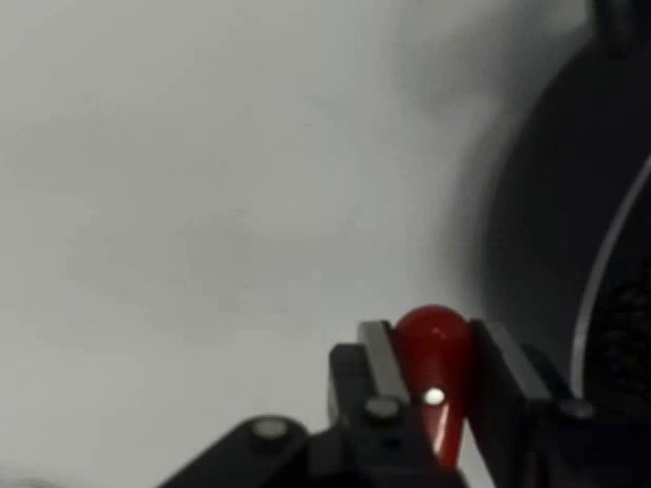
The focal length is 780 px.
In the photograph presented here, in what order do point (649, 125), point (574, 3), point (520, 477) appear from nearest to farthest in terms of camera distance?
1. point (520, 477)
2. point (649, 125)
3. point (574, 3)

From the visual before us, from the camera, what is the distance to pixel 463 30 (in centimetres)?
32.6

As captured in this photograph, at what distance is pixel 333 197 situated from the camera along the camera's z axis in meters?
0.335

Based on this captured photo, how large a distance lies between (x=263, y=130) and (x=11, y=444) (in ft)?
0.579

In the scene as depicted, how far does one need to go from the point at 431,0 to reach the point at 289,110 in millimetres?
71

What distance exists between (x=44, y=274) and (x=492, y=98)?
0.202m

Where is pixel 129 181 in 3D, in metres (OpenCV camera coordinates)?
(-0.079, -0.025, 0.310)

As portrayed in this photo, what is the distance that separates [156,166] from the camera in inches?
12.23

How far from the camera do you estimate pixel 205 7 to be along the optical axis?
11.70 inches

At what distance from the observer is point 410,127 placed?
1.094ft

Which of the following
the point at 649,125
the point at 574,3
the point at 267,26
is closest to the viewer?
the point at 649,125

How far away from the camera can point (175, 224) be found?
320 millimetres

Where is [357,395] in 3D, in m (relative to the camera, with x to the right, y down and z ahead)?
(0.006, 0.027, 0.137)

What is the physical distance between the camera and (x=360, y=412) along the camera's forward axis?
0.128 meters

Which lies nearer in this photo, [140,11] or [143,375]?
[140,11]

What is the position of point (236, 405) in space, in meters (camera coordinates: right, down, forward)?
(-0.042, 0.075, 0.356)

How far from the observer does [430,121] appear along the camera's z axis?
0.335 meters

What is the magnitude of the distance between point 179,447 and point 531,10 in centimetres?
24.6

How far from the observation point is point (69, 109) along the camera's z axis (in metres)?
0.295

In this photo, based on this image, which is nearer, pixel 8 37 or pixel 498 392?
pixel 498 392

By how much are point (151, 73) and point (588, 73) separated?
0.173 m

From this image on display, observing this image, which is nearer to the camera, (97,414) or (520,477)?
(520,477)

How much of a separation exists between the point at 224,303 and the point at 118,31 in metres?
0.120
